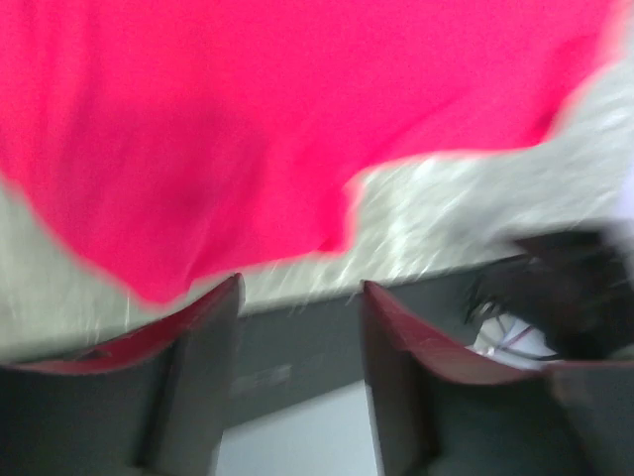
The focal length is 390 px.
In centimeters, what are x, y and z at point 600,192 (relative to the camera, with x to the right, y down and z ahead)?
(43.9, -7.3, 59.0)

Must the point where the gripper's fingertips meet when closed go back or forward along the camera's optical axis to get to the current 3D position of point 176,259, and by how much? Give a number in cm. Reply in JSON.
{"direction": "forward", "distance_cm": 9.7}

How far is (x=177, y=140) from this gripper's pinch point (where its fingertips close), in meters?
0.13

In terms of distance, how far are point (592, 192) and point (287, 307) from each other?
52.0 centimetres

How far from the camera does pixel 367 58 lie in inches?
10.52

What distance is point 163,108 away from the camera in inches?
8.32

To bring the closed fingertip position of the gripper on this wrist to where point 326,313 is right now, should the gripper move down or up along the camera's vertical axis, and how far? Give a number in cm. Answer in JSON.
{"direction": "down", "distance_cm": 4.9}

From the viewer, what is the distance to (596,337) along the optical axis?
280mm

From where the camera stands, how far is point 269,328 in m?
0.32

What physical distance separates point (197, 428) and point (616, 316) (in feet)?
0.94

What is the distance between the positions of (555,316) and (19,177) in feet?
1.25

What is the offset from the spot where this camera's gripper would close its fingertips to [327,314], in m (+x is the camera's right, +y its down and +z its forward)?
(0.017, 0.050, 0.203)

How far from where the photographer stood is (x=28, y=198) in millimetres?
195

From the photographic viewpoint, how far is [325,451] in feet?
1.47

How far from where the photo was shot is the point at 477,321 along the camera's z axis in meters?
0.51

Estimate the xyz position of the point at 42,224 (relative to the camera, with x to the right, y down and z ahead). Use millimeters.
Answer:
(-145, -8, 204)

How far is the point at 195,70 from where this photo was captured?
0.21 meters

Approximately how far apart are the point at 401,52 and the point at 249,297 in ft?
0.70

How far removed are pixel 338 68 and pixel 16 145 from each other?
0.618 ft

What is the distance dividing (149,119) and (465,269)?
37.7 cm

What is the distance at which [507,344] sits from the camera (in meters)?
0.56

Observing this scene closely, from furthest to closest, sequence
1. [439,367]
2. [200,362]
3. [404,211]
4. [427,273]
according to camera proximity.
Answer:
[427,273] → [404,211] → [200,362] → [439,367]

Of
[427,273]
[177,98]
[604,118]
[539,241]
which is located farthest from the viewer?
[604,118]

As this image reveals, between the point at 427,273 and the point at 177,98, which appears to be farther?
the point at 427,273

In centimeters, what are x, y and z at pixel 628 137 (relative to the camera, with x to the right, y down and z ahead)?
(46.0, -15.2, 56.4)

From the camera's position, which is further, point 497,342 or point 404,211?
point 497,342

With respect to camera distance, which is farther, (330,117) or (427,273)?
(427,273)
